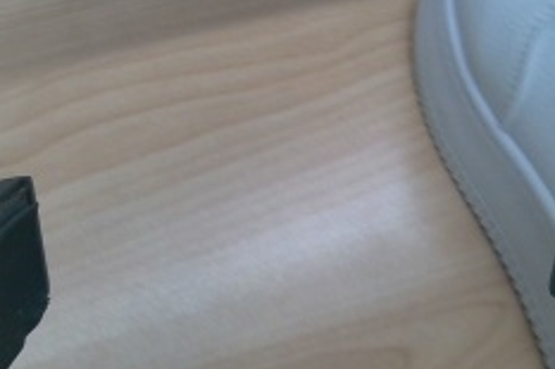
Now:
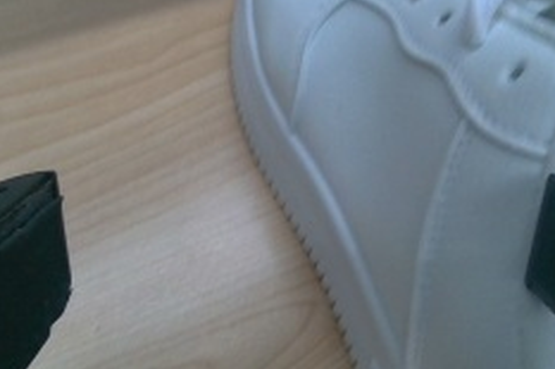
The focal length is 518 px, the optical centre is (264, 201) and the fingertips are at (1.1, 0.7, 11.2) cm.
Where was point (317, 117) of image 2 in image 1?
[544, 117]
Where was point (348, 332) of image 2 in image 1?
[544, 338]
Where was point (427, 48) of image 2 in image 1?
out of view
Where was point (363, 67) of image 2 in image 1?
out of view
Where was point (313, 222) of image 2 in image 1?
[517, 223]
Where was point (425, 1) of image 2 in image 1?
out of view
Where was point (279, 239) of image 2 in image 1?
[469, 236]
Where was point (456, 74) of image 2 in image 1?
out of view
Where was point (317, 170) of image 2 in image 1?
[536, 170]
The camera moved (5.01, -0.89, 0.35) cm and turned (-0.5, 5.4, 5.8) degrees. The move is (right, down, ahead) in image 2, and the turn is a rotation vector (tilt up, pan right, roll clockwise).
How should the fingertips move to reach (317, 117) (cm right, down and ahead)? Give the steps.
Same point in image 1: (544, 117)
Lens distortion: small
Without the rotation = (544, 117) rotated by (0.5, -5.4, -5.8) degrees = (475, 92)
Shift in x = 475 − 317 = 158 px
Pixels from centre = 475 − 264 = 211 px
Depth = (focal length × move right − pixels from centre × move ahead) ÷ shift = (518 × 5.01 − 211 × 0.35) ÷ 158 = (2595.18 − 73.85) ÷ 158 = 2521.33 ÷ 158 = 16.0 cm
Right of the camera = (x − centre x) × depth ÷ focal length = (317 − 264) × 16.0 ÷ 518 = 1.6 cm
Down from the camera = (y − centre y) × depth ÷ focal length = (117 − 201) × 16.0 ÷ 518 = -2.6 cm
From the fingertips = (right, down, depth) − fingertips = (1.6, -2.6, 16.0) − (1.1, 0.7, 11.2) = (0.5, -3.3, 4.8) cm
Would closing now pinch that exact spot? no
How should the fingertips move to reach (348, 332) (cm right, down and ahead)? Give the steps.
Same point in image 1: (544, 338)
Lens distortion: small
Without the rotation = (544, 338) rotated by (0.5, -5.4, -5.8) degrees = (495, 302)
Shift in x = 495 − 348 = 147 px
Pixels from centre = 495 − 264 = 231 px
Depth = (focal length × move right − pixels from centre × move ahead) ÷ shift = (518 × 5.01 − 231 × 0.35) ÷ 147 = (2595.18 − 80.85) ÷ 147 = 2514.33 ÷ 147 = 17.1 cm
Right of the camera = (x − centre x) × depth ÷ focal length = (348 − 264) × 17.1 ÷ 518 = 2.8 cm
Down from the camera = (y − centre y) × depth ÷ focal length = (332 − 201) × 17.1 ÷ 518 = 4.3 cm
From the fingertips = (right, down, depth) − fingertips = (2.8, 4.3, 17.1) − (1.1, 0.7, 11.2) = (1.7, 3.6, 5.9) cm
Would closing now pinch that exact spot? no
